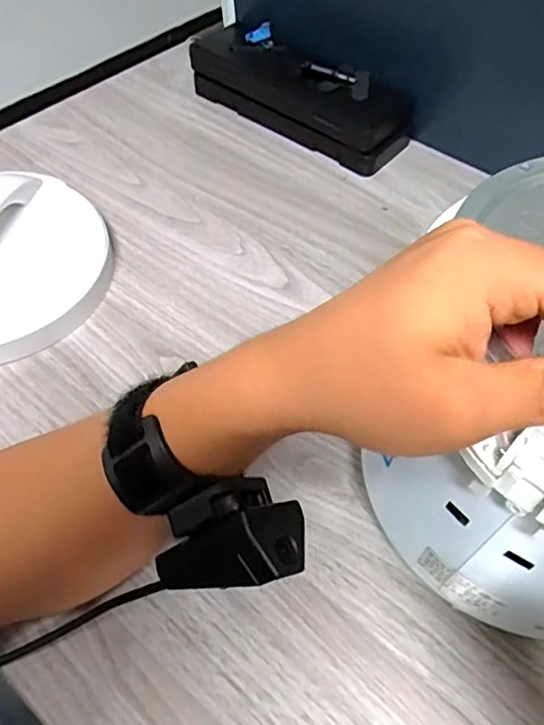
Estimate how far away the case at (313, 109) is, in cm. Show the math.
Edges: (194, 40), (408, 144)
True size ≈ 25.0 cm
Size in the image = √((408 − 194)² + (144 − 40)²) = 238 px
Focal length ≈ 580 px
Depth = focal length × true size / size in the image = 580 × 25.0 / 238 = 60.9 cm
